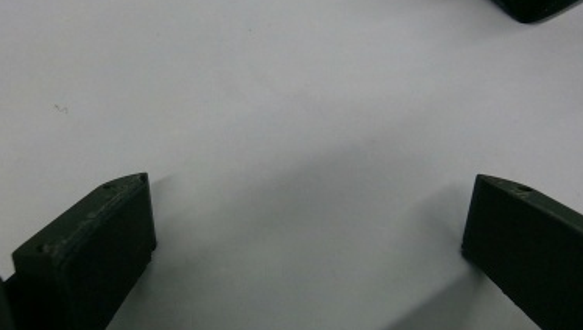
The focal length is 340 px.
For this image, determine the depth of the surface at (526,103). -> 5.0 inches.
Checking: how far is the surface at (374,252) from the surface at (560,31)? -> 5.0 inches.
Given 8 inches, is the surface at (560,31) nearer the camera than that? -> Yes.
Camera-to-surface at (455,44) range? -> 5.6 inches.
